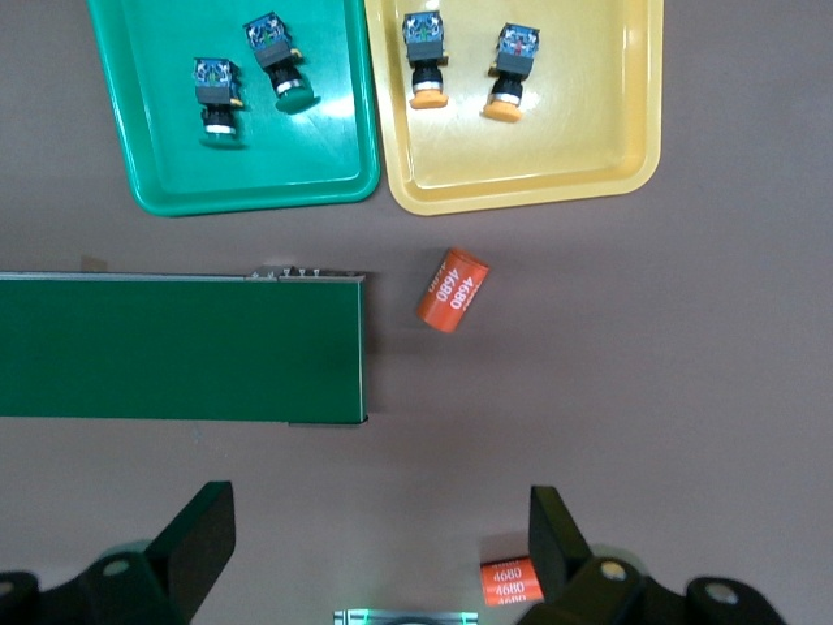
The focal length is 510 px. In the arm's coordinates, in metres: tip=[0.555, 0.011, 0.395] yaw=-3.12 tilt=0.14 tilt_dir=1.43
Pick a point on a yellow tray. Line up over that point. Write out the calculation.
Yellow tray: pixel (573, 169)
Spot straight below the gripper: (414, 277)
Offset right in the picture ≈ 0.165 m
Offset up in the picture ≈ 0.110 m
Picture right, in the arm's axes = (cos(yaw), sin(yaw)) = (cos(-3.12), sin(-3.12)) = (-1.000, -0.022)
Picture up, in the arm's axes = (-sin(yaw), cos(yaw)) = (0.022, -1.000)
Move = offset right × picture right + offset up × picture up = 0.165 × (-1.000, -0.022) + 0.110 × (0.022, -1.000) = (-0.163, -0.114) m
New position = tip + move = (0.555, 0.011) + (-0.163, -0.114) = (0.392, -0.103) m
Distance to move = √((-0.163)² + (-0.114)²) = 0.199 m
Lined up before the move (within 0.02 m)? 0.199 ≥ 0.02, so no
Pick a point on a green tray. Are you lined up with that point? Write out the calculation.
Green tray: pixel (236, 182)
Spot straight below the gripper: (414, 277)
Offset right in the picture ≈ -0.184 m
Offset up in the picture ≈ 0.103 m
Picture right, in the arm's axes = (cos(yaw), sin(yaw)) = (cos(-3.12), sin(-3.12)) = (-1.000, -0.022)
Picture up, in the arm's axes = (-sin(yaw), cos(yaw)) = (0.022, -1.000)
Move = offset right × picture right + offset up × picture up = -0.184 × (-1.000, -0.022) + 0.103 × (0.022, -1.000) = (0.186, -0.099) m
New position = tip + move = (0.555, 0.011) + (0.186, -0.099) = (0.741, -0.088) m
Distance to move = √(0.186² + (-0.099)²) = 0.211 m
Lined up (within 0.02 m)? 0.211 ≥ 0.02, so no
